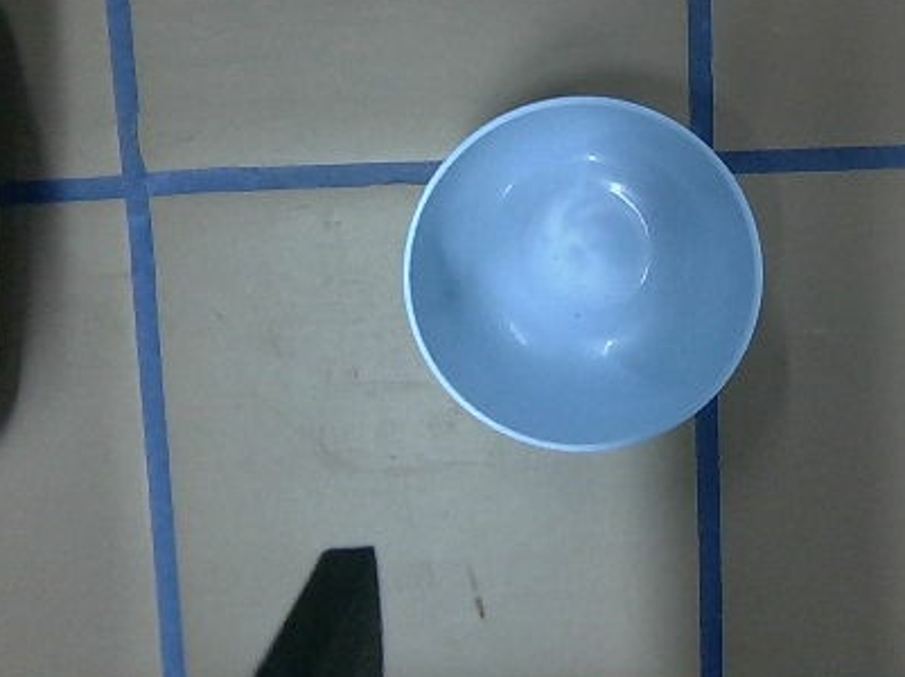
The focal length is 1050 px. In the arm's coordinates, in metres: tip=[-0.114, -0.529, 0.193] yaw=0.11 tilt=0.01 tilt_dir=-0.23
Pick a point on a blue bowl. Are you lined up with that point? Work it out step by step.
Blue bowl: pixel (583, 253)
Going straight down, the gripper lands at: (636, 244)
Gap right in the image ≈ -0.023 m
Gap up in the image ≈ -0.005 m
Image right, in the arm's axes = (cos(yaw), sin(yaw)) = (cos(0.11), sin(0.11)) = (0.994, 0.110)
Image up, in the arm's axes = (-sin(yaw), cos(yaw)) = (-0.110, 0.994)
Move = gap right × image right + gap up × image up = -0.023 × (0.994, 0.110) + (-0.005) × (-0.110, 0.994) = (-0.022, -0.008) m
Target = tip + move = (-0.114, -0.529) + (-0.022, -0.008) = (-0.136, -0.537) m
Distance to move = √((-0.022)² + (-0.008)²) = 0.023 m
Lined up (within 0.02 m)? 0.023 ≥ 0.02, so no
